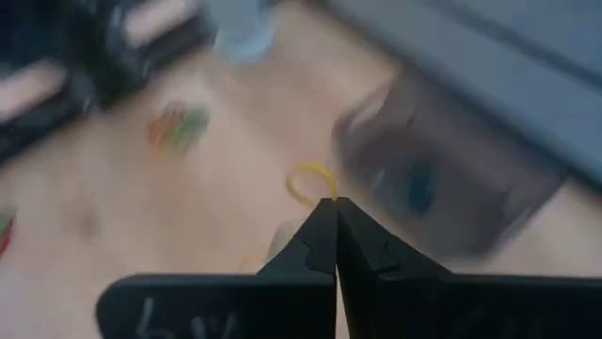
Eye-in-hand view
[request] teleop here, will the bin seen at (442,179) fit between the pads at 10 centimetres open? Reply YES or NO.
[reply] NO
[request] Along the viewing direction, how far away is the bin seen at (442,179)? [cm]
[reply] Around 37.4 centimetres
